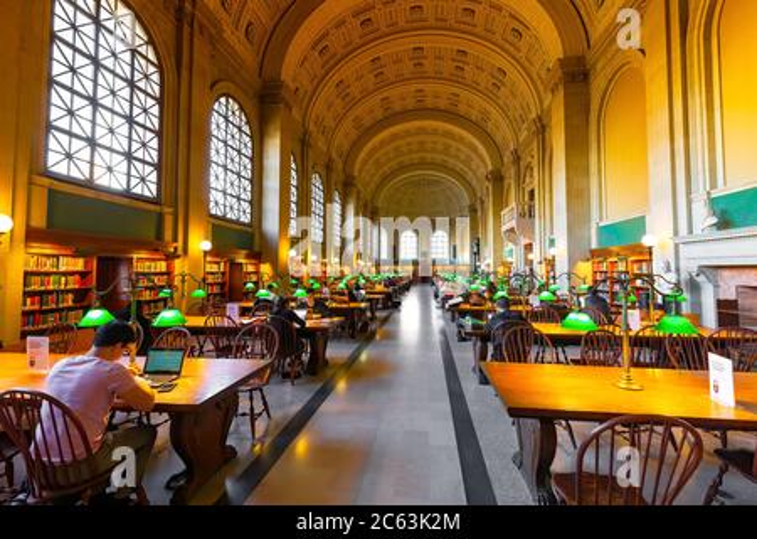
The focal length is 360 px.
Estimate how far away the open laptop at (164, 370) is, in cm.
274.6
